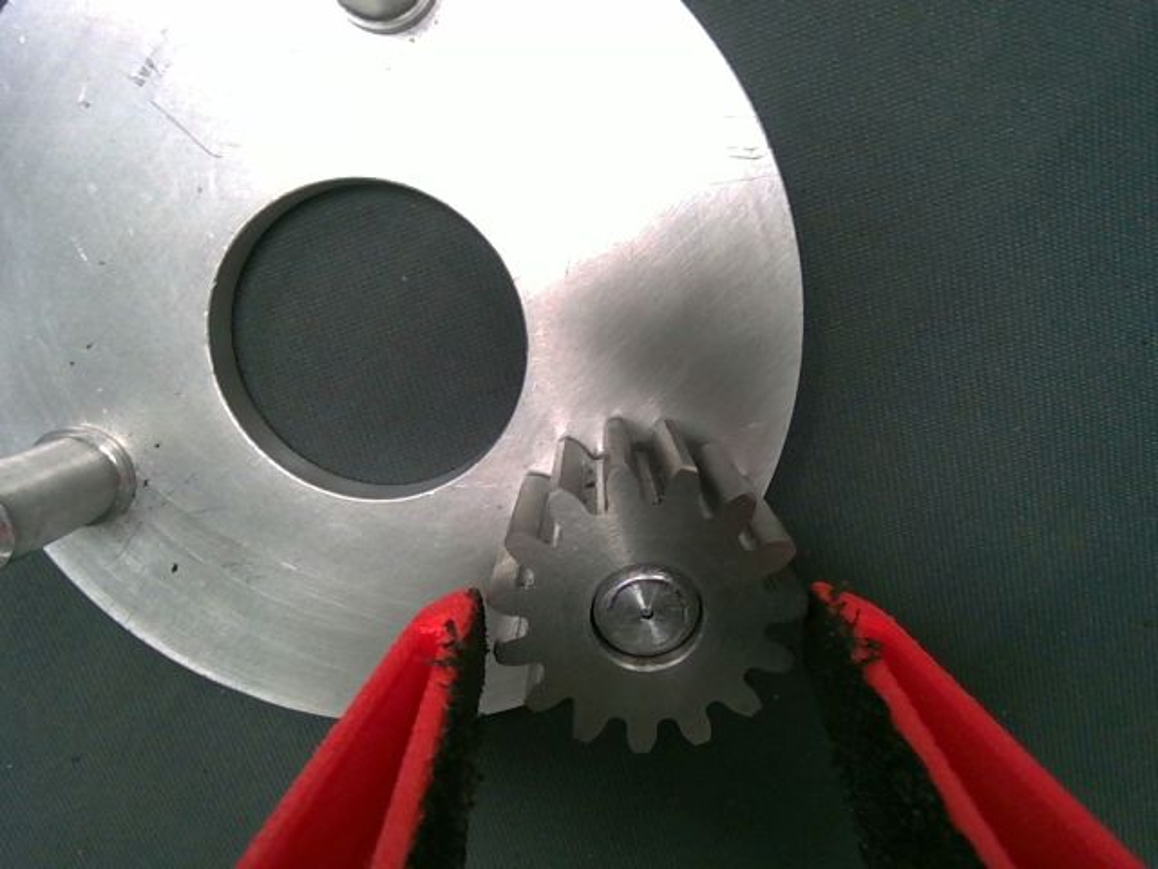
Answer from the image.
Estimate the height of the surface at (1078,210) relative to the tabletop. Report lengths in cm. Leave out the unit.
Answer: 0.0
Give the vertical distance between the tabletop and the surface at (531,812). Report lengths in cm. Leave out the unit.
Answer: 0.0
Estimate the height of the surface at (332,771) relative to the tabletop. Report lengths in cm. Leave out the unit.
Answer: 6.2
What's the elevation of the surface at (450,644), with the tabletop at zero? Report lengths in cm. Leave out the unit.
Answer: 4.5
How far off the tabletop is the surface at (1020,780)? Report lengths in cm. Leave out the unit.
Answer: 6.4
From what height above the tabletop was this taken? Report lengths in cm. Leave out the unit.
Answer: 11.6
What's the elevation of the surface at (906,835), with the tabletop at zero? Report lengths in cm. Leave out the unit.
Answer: 6.1
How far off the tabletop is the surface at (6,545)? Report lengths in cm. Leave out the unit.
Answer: 3.0
